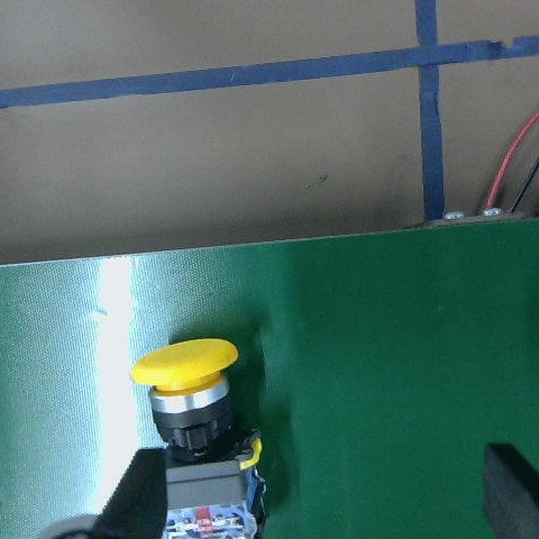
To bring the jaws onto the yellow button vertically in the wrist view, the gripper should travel 19 mm up.
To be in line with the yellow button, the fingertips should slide 46 mm left.
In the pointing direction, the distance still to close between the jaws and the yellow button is 34 mm.
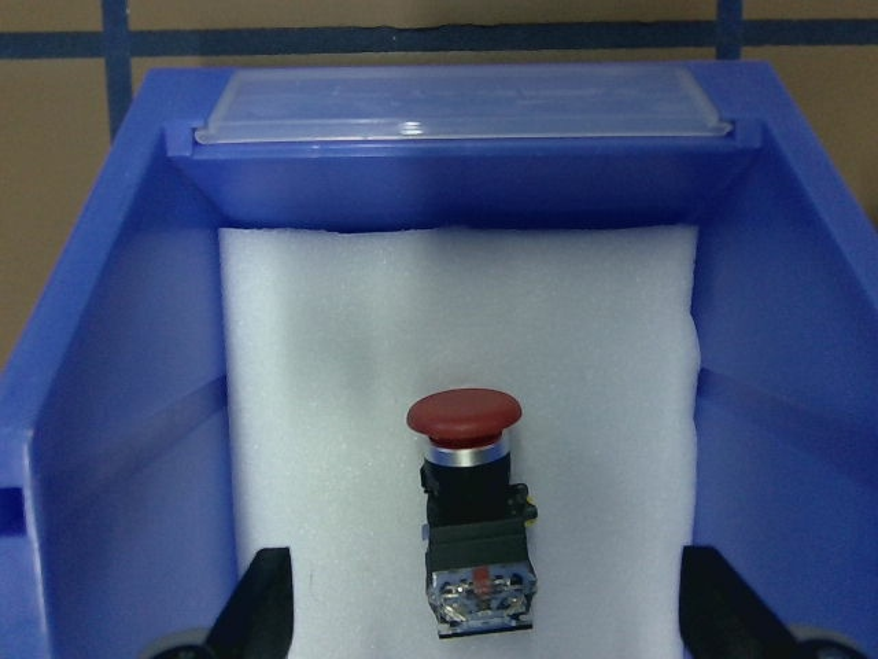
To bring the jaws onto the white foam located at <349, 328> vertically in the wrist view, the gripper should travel 51 mm up.
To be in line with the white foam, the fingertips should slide 47 mm left.
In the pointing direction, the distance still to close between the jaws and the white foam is 74 mm.
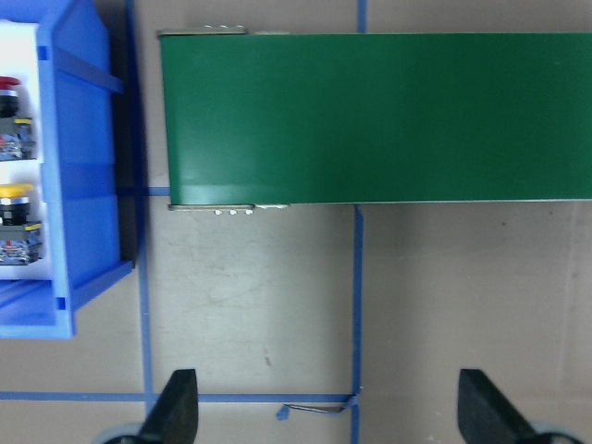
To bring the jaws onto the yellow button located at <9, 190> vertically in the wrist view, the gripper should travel 61 mm up.
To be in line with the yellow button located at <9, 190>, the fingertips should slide 287 mm left.
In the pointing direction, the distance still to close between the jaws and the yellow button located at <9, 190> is 249 mm.
